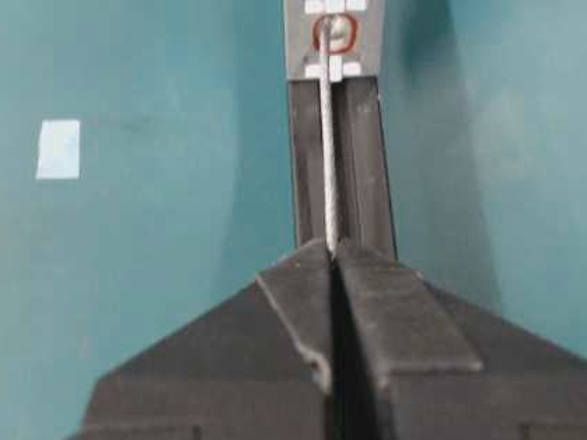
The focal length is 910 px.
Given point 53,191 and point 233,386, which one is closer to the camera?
point 233,386

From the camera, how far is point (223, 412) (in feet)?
0.252

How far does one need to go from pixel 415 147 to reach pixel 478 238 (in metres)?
0.029

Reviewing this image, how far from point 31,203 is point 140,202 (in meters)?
0.027

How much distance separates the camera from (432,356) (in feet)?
0.293

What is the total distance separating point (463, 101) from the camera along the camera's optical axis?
0.781 ft

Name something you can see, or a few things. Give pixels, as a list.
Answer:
- wire (329,161)

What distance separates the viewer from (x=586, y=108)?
0.236m

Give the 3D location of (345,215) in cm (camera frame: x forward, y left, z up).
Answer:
(18.5, -1.1, 0.1)

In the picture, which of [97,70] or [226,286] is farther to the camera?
[97,70]

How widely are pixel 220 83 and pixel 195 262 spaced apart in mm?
52

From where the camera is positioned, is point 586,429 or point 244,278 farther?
point 244,278

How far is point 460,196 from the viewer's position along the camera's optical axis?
0.225 m

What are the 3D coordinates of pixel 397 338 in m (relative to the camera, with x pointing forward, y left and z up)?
(0.096, -0.011, -0.012)

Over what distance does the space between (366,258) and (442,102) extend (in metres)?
0.110

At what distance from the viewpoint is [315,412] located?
0.251 ft

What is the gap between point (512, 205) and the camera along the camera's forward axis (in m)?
0.223

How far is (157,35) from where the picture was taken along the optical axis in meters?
0.247
